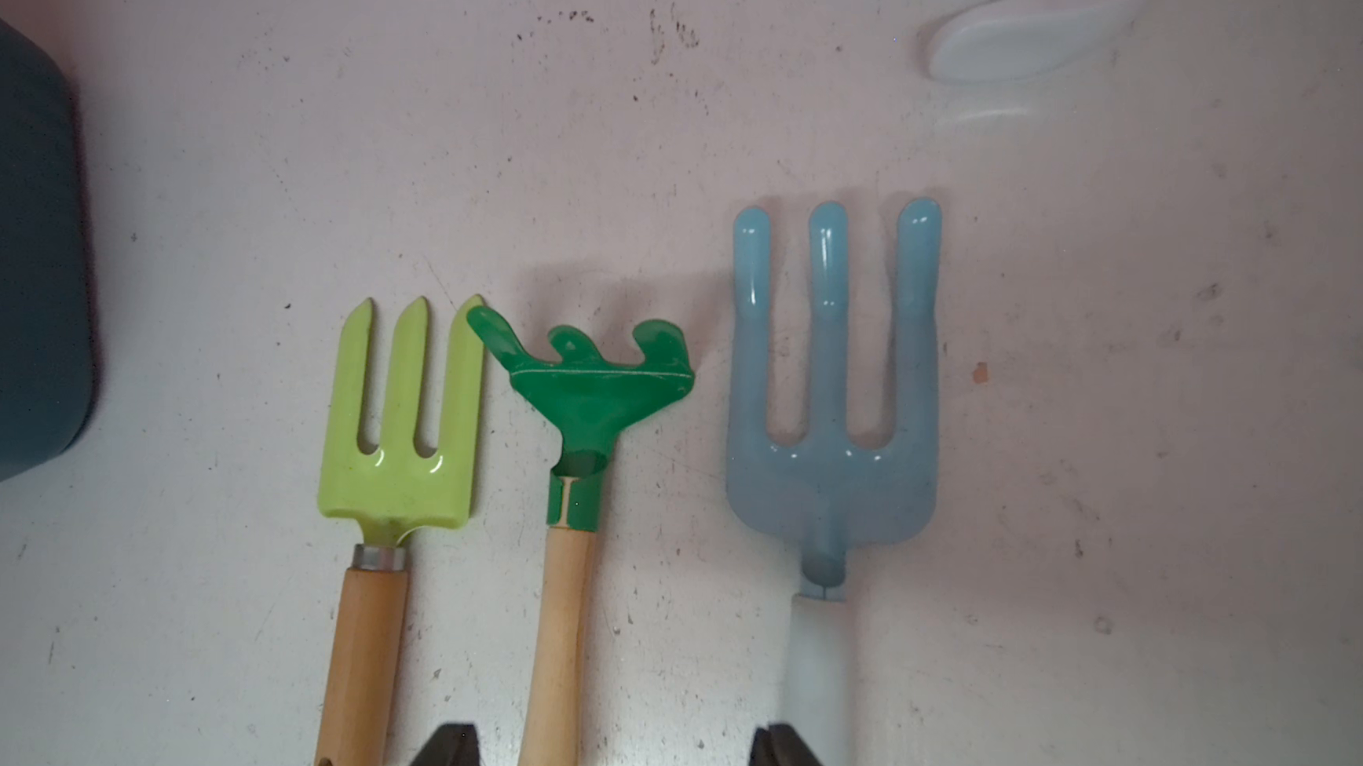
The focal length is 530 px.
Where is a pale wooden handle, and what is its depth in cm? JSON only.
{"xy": [370, 618], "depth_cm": 19.5}
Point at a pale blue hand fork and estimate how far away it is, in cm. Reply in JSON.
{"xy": [831, 494], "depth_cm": 17.0}
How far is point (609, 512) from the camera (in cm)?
19.7
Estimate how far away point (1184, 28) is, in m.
0.17
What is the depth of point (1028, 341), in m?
0.17
